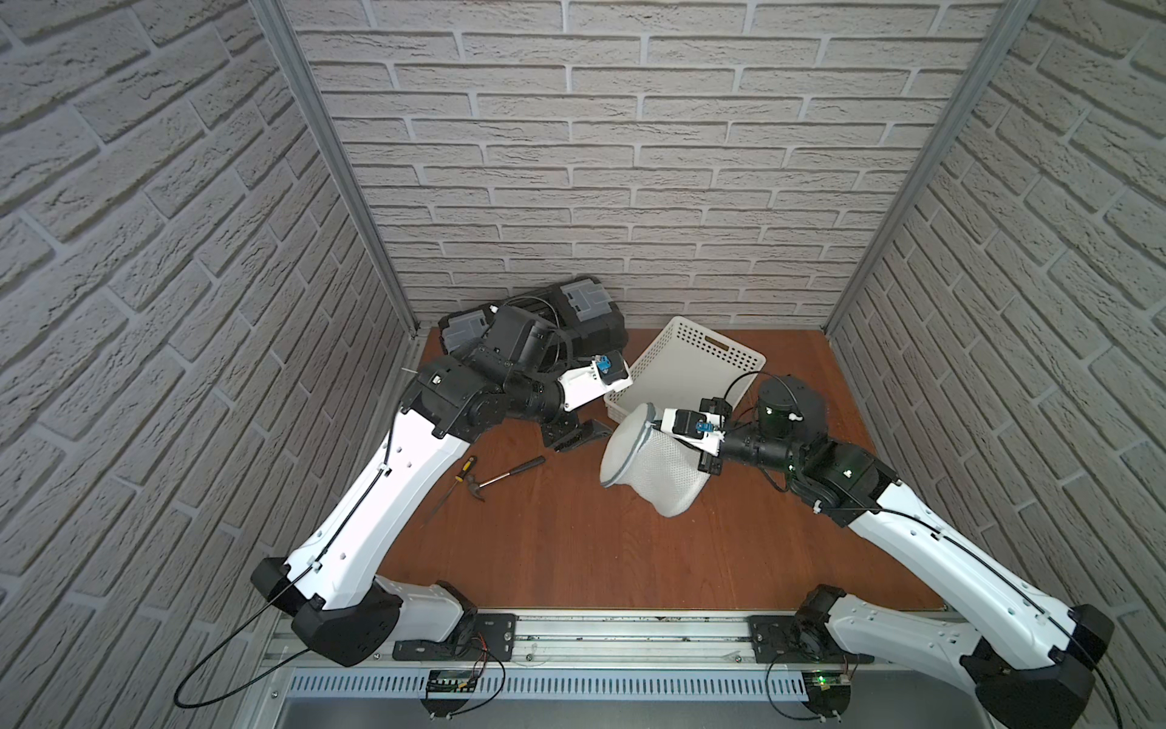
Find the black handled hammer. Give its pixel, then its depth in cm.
(473, 485), 92.5 cm
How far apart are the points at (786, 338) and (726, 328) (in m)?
0.162
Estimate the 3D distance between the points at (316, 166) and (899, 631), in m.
1.216
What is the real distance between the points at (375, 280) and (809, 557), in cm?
114.7
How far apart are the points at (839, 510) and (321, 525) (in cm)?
52.5
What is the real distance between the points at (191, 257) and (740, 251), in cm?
102.9
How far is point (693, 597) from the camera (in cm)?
80.5
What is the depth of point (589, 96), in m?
0.815
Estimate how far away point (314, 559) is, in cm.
38.5
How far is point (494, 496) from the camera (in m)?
0.925
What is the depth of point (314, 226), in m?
0.844
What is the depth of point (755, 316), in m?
1.248
